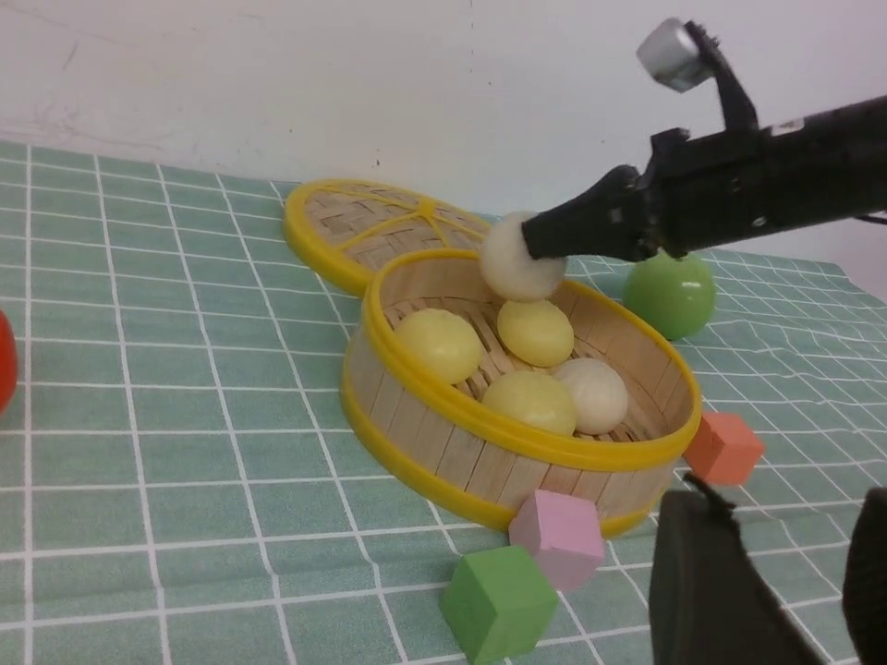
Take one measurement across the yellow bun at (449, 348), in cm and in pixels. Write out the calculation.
True span ≈ 5.1 cm
Edge pixels: (412, 313), (474, 371)
Apparent span = √((474 - 412)² + (371 - 313)²) = 85 px
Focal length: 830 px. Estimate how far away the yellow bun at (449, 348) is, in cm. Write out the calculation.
Depth = focal length × true span / apparent span = 830 × 5.1 / 85 = 49.8 cm
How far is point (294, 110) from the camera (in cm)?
73.5
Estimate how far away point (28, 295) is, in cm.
48.9
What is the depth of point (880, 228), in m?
1.181
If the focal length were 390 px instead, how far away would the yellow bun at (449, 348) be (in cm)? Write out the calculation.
Depth = focal length × true span / apparent span = 390 × 5.1 / 85 = 23.4 cm
